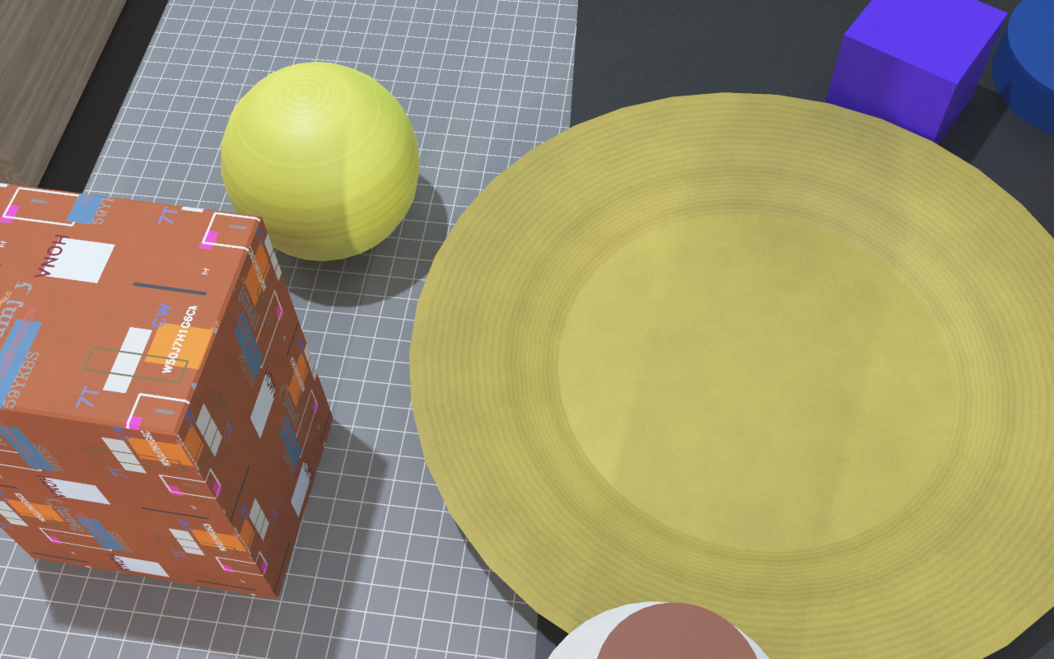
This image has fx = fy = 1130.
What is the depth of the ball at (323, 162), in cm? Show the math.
Physical size ≈ 6.4 cm
Edges: (248, 92), (394, 228)
Size in pixels = √((394 - 248)² + (228 - 92)²) = 200 px
Distance from the camera = focal length · physical size / size in pixels = 1130 · 6.4 / 200 = 36.2 cm
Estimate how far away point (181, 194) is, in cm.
42.2
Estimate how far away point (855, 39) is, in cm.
39.5
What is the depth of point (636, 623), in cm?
20.4
